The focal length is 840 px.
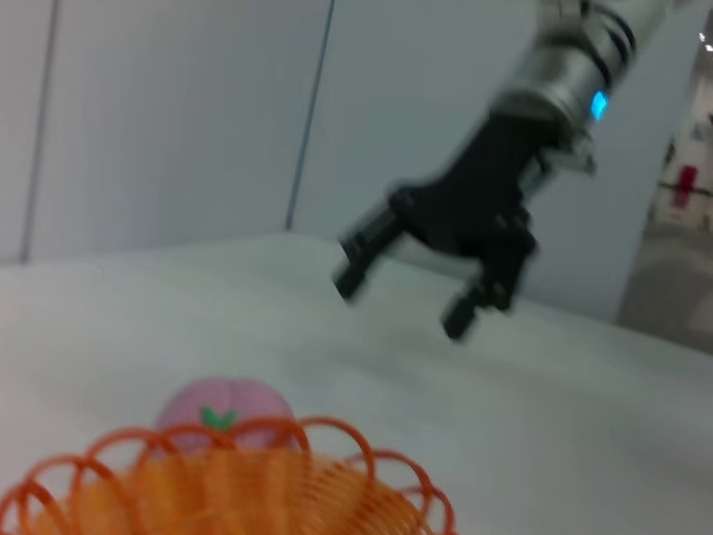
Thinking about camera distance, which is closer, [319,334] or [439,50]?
[319,334]

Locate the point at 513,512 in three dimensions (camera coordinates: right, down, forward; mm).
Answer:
(77, 120, 418)

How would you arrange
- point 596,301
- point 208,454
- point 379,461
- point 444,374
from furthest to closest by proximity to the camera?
point 596,301, point 444,374, point 379,461, point 208,454

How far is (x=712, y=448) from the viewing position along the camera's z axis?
1.865 feet

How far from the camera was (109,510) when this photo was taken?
0.30 m

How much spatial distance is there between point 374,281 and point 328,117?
235 mm

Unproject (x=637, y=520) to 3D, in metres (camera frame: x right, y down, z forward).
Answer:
(0.143, 0.129, 0.439)

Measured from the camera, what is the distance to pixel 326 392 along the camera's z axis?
51.9 cm

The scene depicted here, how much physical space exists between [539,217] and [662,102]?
166 mm

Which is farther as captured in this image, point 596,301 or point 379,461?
point 596,301

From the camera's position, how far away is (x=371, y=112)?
3.101ft

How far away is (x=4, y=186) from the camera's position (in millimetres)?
613

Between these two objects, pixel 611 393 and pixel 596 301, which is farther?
pixel 596 301

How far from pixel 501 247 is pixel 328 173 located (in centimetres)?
51.7

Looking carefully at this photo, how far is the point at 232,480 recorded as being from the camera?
0.34m

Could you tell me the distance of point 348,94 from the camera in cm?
95.0

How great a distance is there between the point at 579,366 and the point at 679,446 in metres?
0.14

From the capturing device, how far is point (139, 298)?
2.044 feet

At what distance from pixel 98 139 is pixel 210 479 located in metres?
0.42

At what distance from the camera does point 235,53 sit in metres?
0.81

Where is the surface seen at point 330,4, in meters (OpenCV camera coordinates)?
(-0.029, -0.292, 0.931)

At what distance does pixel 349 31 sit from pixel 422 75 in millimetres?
99

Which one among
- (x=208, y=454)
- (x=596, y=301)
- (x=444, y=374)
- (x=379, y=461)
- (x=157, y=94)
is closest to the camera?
(x=208, y=454)
